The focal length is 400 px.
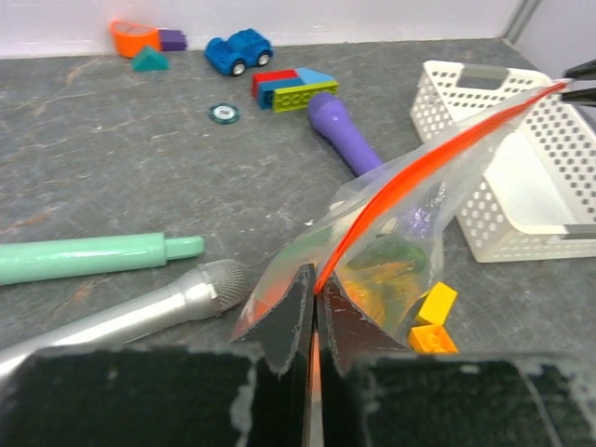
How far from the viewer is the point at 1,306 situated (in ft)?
1.159

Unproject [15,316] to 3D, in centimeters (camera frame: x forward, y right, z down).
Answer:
(35.0, -23.7, 7.8)

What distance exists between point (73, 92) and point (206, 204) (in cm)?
24.4

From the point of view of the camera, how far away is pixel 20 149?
45.6 cm

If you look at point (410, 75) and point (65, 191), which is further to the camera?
point (410, 75)

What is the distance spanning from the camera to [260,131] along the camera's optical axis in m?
0.533

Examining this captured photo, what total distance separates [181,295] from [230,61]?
36.9 centimetres

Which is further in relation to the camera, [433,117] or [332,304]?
[433,117]

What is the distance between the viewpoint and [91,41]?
1.913 feet

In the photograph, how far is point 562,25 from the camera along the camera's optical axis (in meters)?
0.749

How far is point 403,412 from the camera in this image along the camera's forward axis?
3.0cm

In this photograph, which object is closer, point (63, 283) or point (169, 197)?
point (63, 283)

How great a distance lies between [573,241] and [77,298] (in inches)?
19.85

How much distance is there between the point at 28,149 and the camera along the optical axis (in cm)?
45.8

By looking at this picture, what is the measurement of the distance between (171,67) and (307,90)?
0.200 m

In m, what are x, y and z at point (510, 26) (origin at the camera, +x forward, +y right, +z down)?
(0.838, 0.460, -0.426)

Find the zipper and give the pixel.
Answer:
[424,173]

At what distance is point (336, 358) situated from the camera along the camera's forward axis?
0.234 feet
